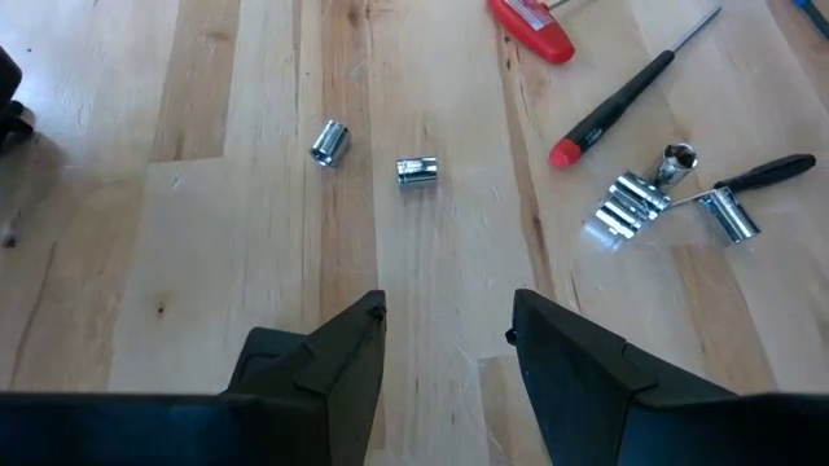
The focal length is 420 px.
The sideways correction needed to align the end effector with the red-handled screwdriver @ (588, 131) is 82 millimetres right.
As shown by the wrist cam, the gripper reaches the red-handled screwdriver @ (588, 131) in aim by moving up.
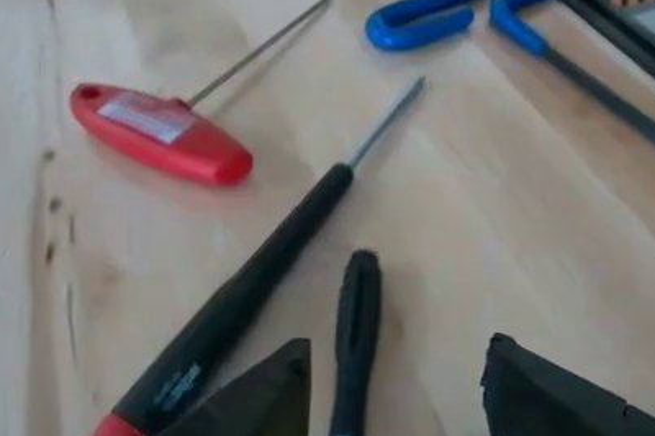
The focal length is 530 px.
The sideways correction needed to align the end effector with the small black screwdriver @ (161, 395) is 55 millimetres left.
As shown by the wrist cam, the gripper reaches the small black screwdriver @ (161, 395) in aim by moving down.
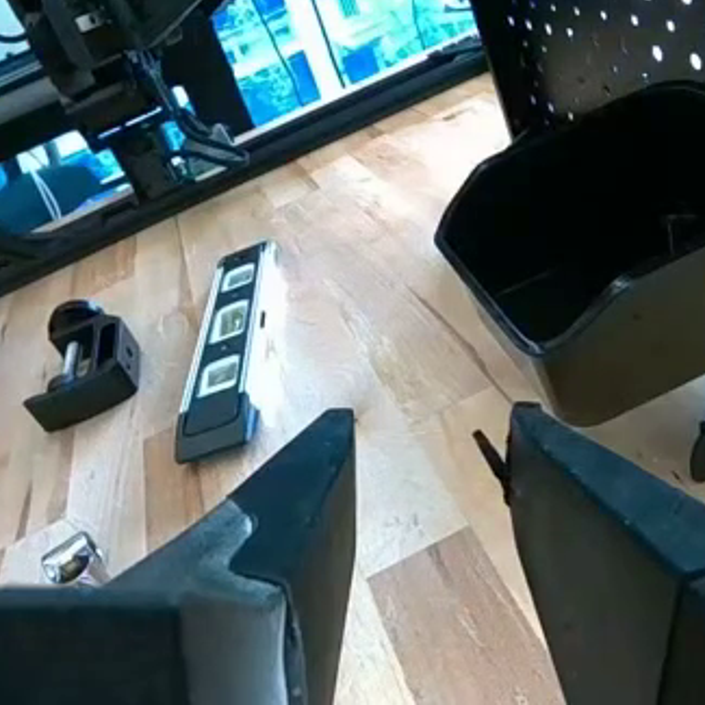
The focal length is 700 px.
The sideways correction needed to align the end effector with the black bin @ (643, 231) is 100 millimetres right.
